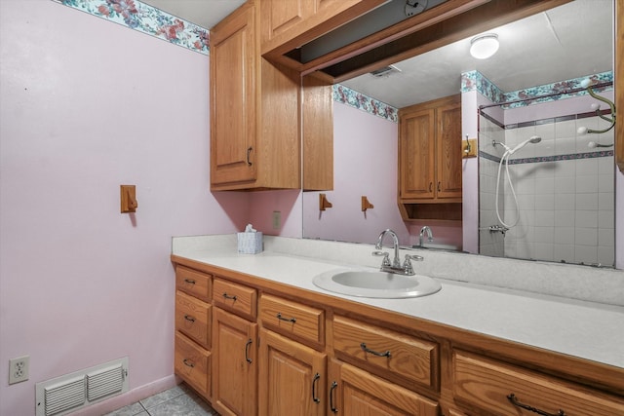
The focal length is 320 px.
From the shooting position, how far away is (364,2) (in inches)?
51.1

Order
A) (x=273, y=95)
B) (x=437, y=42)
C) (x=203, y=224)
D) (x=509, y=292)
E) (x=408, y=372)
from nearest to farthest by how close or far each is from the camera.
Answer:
(x=408, y=372) → (x=509, y=292) → (x=437, y=42) → (x=273, y=95) → (x=203, y=224)

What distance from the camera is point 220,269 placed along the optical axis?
5.24 ft

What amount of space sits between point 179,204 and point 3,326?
40.1 inches

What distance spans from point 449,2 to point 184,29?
1.65 metres

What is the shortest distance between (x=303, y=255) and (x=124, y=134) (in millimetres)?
1276

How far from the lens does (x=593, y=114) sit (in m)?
1.06

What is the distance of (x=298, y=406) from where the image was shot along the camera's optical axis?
1.21 m

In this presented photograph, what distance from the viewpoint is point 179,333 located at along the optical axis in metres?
2.00

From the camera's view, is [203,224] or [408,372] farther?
[203,224]

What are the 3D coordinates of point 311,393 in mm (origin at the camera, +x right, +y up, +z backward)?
(-2, -674, -1159)

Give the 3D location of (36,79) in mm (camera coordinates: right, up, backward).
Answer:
(-1372, 641, -1588)

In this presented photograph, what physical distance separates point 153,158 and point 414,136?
1541 millimetres

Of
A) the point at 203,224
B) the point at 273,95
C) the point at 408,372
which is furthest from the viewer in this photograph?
the point at 203,224

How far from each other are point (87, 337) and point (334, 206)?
60.7 inches

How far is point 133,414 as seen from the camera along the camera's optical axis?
5.75 ft

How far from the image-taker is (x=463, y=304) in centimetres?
99

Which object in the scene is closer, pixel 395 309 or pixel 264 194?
pixel 395 309

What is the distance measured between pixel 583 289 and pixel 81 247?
223 centimetres

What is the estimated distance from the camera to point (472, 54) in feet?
4.44

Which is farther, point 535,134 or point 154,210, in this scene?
point 154,210

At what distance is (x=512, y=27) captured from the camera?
123 cm

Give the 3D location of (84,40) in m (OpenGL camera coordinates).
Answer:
(-1.23, 0.91, -1.72)
